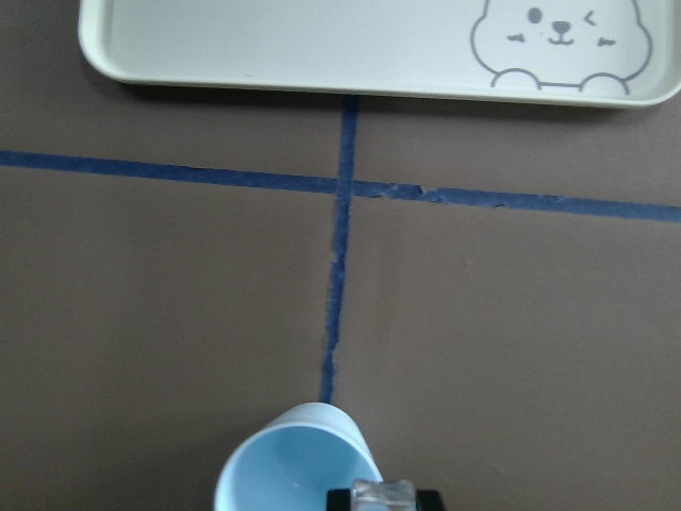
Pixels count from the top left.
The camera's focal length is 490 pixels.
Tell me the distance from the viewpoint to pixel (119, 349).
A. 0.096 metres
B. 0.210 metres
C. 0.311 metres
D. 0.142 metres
C.

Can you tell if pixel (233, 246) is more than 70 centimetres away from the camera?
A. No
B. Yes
A.

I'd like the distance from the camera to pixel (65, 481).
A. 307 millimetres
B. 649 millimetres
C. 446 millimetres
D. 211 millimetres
A.

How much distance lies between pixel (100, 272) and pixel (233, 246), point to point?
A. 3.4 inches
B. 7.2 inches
A.

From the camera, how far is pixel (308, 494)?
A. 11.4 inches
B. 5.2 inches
A.

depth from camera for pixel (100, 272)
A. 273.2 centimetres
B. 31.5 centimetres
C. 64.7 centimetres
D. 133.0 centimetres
B.

